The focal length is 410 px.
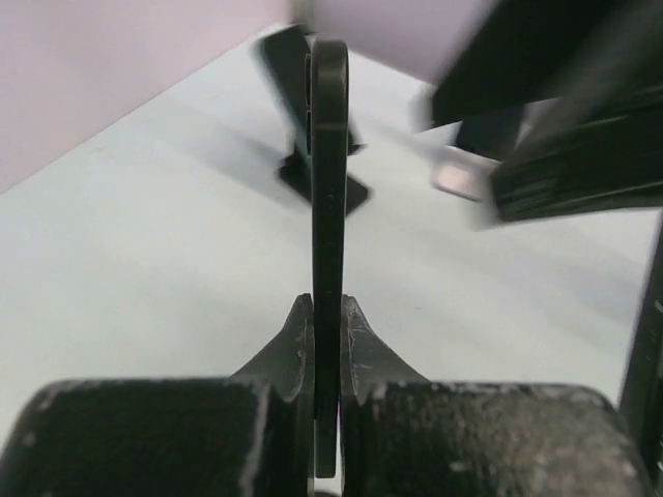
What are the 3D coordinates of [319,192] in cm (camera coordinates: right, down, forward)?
(-0.4, -1.4, 9.8)

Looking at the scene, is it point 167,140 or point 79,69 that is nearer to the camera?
point 79,69

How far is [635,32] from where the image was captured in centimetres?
8.5

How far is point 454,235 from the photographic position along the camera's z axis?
504mm

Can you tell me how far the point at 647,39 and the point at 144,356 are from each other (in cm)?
42.5

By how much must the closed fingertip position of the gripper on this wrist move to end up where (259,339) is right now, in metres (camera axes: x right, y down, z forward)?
(-0.075, 0.071, 0.262)

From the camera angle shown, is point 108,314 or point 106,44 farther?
point 106,44

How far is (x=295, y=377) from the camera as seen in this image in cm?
7.9

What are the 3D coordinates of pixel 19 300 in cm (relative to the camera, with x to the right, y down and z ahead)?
(-33.0, 5.1, 41.8)

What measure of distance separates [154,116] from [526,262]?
55.4 cm

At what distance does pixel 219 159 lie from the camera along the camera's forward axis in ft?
1.818

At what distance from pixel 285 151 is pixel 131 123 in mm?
232

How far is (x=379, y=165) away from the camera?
0.567m

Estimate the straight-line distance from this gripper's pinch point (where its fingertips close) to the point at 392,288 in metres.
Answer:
0.314

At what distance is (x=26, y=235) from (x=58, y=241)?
0.129 ft

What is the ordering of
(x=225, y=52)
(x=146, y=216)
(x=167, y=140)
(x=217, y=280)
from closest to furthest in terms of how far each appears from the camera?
(x=217, y=280), (x=146, y=216), (x=167, y=140), (x=225, y=52)

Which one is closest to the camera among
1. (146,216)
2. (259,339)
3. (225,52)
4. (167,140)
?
(259,339)

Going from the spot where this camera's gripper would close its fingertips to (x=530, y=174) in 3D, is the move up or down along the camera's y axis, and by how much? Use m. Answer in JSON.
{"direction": "up", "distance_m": 0.037}

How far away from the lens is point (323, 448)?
98 millimetres

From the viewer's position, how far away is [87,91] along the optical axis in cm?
51.6

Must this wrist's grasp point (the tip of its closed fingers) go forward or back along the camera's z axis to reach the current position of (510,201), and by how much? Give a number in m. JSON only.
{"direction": "back", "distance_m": 0.045}

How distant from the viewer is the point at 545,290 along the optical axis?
46.7 centimetres

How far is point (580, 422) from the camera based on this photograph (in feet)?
0.107

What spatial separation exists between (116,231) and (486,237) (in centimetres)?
44.9

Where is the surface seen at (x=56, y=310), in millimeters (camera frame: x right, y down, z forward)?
(-288, 60, 414)

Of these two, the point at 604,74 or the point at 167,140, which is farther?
the point at 167,140

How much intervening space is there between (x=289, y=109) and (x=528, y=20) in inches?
11.90
